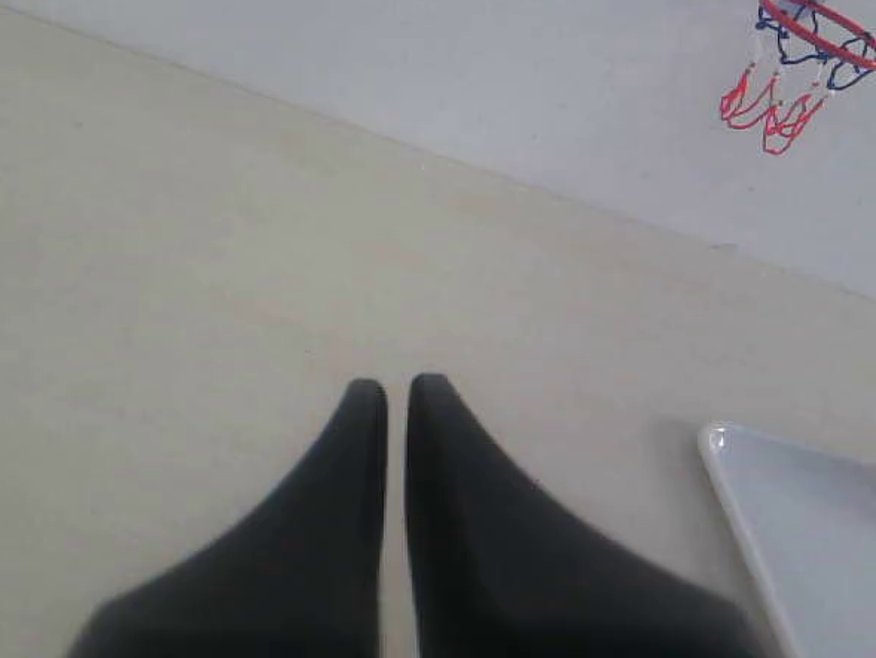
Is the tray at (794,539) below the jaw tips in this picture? Yes.
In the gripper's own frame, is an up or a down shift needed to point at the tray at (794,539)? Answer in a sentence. It's down.
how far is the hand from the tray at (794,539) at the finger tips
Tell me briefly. 381 mm, roughly.
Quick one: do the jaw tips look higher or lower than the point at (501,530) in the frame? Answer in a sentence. In the frame, the jaw tips appear higher than the point at (501,530).
